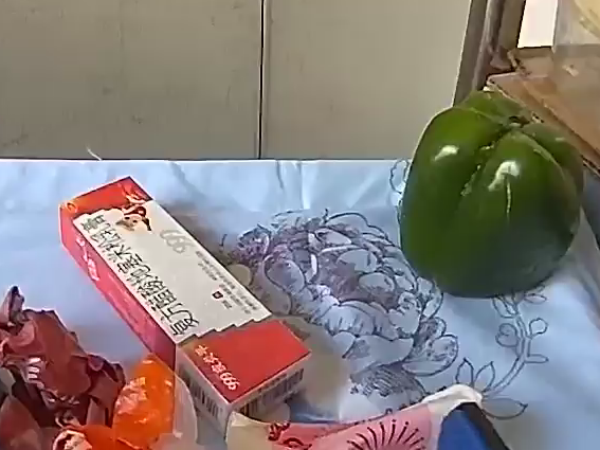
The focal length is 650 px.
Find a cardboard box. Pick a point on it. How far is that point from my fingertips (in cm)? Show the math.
Where the fingertips would meet: pixel (220, 417), depth ≈ 12.9 cm
Cardboard box: pixel (176, 297), depth ≈ 26.5 cm
Ahead = object depth - fingertip depth = 26.5 - 12.9 = 13.6 cm
Right of the fingertips ≈ -1.7 cm
Down from the fingertips ≈ -1.2 cm
Distance = sqrt(ahead^2 + right^2 + down^2) = sqrt(13.6^2 + (-1.7)^2 + (-1.2)^2) = 13.8 cm
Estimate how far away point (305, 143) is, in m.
1.007
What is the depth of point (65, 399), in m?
0.208
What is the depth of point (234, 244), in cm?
31.7
